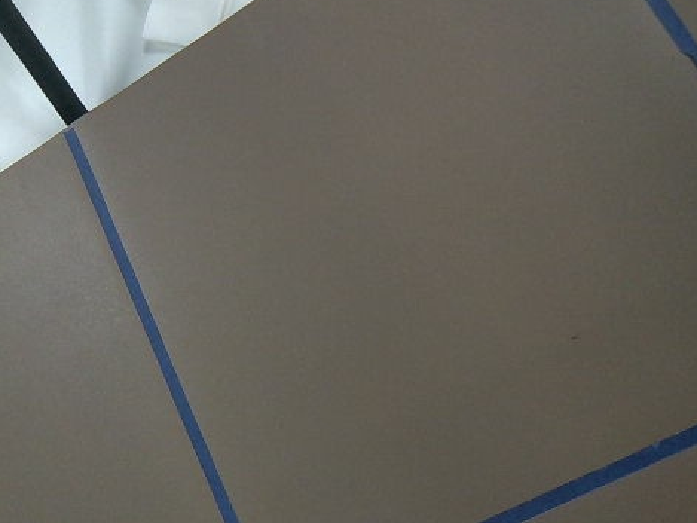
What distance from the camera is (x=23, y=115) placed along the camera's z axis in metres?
0.682

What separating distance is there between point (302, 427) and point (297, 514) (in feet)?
0.191

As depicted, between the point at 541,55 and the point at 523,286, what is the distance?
149 millimetres

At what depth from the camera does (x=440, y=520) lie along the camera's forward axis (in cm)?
43.1

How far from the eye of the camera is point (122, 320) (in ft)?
1.676

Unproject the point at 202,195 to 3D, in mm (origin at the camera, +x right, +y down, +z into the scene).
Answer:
(-106, -48, 505)

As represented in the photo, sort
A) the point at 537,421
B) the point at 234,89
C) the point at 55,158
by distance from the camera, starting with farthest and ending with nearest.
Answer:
the point at 55,158, the point at 234,89, the point at 537,421

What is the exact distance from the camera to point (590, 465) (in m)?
0.412

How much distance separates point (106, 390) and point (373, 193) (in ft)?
0.806

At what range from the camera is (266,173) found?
0.494 meters

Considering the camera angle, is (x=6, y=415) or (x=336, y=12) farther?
(x=6, y=415)

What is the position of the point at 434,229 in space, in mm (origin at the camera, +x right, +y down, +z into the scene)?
(56, -21, 456)

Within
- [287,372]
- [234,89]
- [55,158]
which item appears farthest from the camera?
[55,158]

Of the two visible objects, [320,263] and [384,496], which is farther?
[320,263]

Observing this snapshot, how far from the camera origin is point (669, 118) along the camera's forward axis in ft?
1.399

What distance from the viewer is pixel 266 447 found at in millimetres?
468

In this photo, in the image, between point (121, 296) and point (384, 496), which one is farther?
point (121, 296)

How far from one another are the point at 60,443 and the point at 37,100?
1.153ft

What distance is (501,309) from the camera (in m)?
0.438

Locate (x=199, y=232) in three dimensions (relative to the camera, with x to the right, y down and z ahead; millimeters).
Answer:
(-108, -21, 503)

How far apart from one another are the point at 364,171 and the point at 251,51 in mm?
127

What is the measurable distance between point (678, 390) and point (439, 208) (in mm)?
180

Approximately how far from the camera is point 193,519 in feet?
1.560
